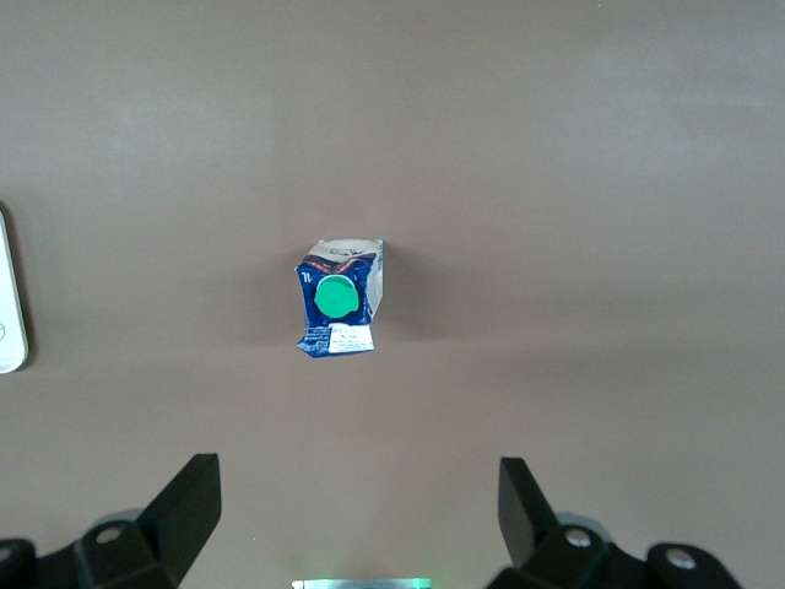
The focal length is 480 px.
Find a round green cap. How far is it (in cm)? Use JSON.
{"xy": [336, 293], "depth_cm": 37.1}
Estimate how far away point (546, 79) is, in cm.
51.9
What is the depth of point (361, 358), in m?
0.589
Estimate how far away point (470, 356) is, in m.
0.589
